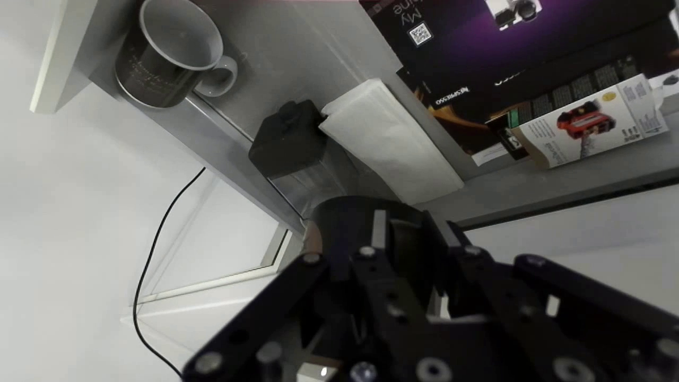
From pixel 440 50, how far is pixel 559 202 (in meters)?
0.203

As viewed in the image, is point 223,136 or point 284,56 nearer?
point 284,56

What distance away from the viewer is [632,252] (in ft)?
0.765

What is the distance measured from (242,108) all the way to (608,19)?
42.0 cm

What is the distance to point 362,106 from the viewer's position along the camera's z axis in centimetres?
42.0

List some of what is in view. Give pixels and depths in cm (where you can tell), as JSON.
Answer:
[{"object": "black mug", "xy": [350, 223]}, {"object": "black-lidded container", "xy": [289, 141], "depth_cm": 43.3}]

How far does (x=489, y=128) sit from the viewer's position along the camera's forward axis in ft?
1.381

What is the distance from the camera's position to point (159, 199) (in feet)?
3.496

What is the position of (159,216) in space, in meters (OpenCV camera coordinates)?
(-0.508, 0.075, 1.059)

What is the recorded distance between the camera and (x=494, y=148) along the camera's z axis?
1.446 ft

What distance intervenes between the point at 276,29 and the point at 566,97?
30.6 cm

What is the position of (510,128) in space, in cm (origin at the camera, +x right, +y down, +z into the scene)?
(18.3, -6.5, 37.9)

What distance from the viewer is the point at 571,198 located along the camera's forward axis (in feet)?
1.231

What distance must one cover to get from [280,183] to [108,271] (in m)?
0.725

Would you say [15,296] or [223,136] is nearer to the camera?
[223,136]

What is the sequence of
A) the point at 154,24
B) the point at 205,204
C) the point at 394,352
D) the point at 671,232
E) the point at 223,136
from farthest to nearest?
the point at 205,204
the point at 223,136
the point at 154,24
the point at 671,232
the point at 394,352

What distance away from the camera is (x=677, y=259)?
22.6cm

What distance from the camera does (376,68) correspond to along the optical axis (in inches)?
16.03
